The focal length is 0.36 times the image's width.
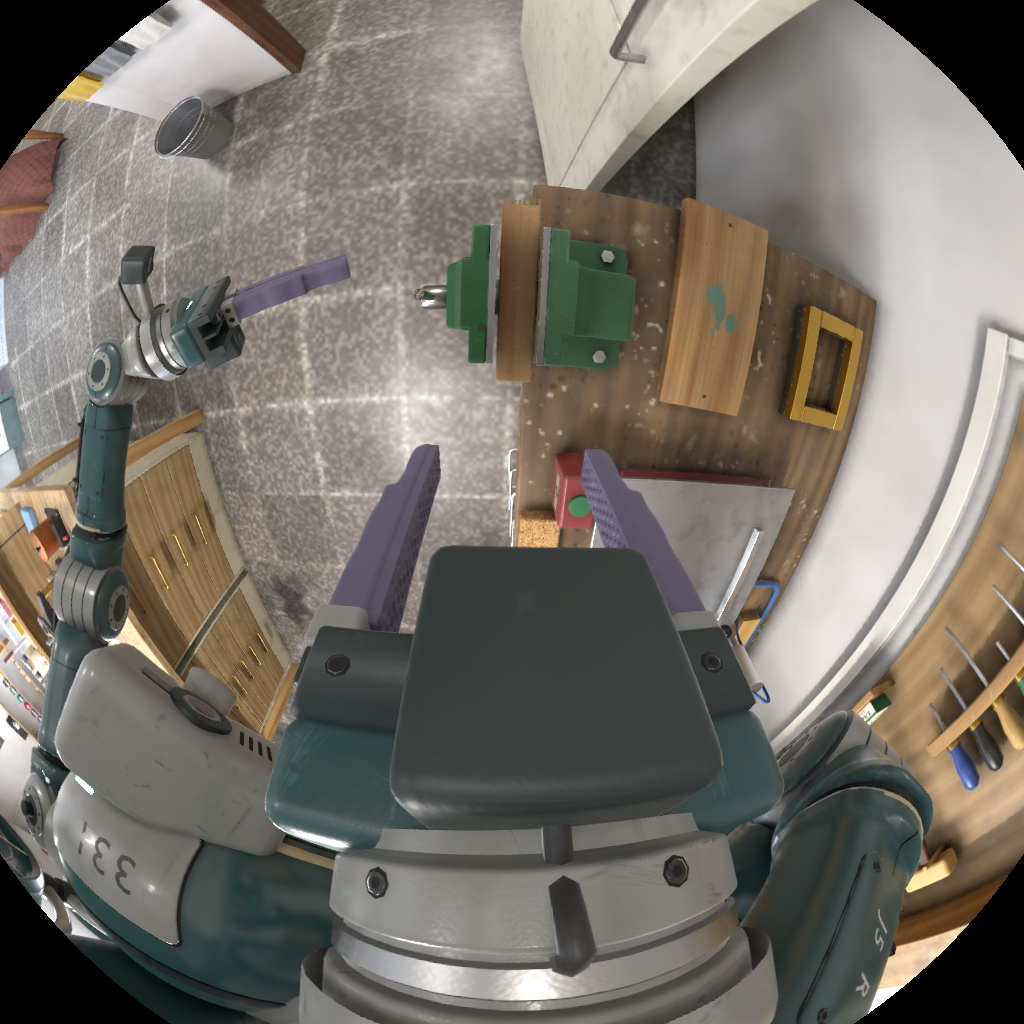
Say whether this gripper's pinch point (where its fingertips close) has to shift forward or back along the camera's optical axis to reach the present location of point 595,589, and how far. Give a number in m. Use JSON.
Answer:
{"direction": "back", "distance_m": 0.123}

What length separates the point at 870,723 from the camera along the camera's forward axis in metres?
0.341

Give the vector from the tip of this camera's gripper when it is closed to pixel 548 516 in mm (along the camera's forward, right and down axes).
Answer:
(395, 56, 29)

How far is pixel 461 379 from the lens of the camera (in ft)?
4.222

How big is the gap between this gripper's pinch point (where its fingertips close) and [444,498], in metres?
1.397

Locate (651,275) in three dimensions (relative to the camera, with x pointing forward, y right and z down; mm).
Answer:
(399, 185, -314)

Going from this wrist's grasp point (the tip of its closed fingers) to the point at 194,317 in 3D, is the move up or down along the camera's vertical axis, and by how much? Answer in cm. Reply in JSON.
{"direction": "up", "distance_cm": 12.0}

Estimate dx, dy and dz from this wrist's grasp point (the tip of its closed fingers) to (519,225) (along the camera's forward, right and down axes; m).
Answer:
(0.133, 0.008, -0.270)

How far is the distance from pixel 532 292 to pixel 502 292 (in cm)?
3.1

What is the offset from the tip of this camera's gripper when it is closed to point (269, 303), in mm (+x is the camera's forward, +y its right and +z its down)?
(50, -192, -142)

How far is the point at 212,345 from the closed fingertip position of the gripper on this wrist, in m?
0.259

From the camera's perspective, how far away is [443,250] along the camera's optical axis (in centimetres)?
104.1

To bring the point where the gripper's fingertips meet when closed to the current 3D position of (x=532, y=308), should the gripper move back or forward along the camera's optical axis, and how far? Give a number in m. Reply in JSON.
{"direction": "forward", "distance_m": 0.180}

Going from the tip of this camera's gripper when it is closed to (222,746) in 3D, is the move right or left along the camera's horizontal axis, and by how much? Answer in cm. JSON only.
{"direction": "left", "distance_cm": 14.3}

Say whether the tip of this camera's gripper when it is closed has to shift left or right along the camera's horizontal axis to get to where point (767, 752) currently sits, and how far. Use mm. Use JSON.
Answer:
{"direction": "right", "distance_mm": 41}

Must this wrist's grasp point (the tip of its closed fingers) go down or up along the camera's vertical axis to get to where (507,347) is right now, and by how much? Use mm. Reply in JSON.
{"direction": "up", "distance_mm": 153}

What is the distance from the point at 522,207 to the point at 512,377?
0.191 m

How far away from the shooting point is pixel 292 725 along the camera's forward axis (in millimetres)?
44

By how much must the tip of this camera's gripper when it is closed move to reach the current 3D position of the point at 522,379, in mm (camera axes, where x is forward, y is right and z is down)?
(220, 12, -122)
